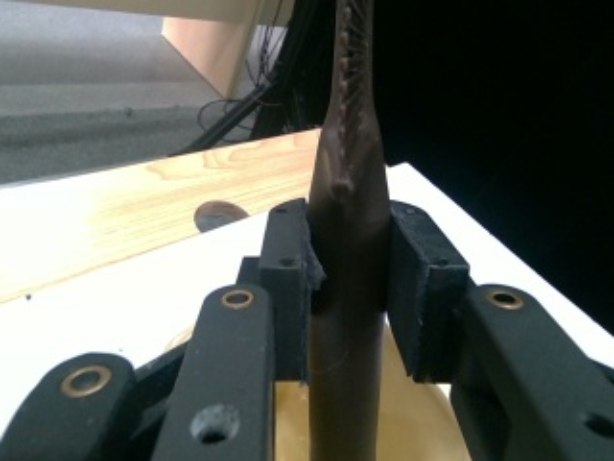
1. Give me the depth of the brown handle at [348, 181]. Report lengths in inches.
3.6 inches
2. Could you work out the distance between the cup at [413, 423] and pixel [574, 64], in inches?
39.9 inches
3. Which is farther away in this picture, the cup at [413, 423] or pixel [190, 104]?
Pixel [190, 104]
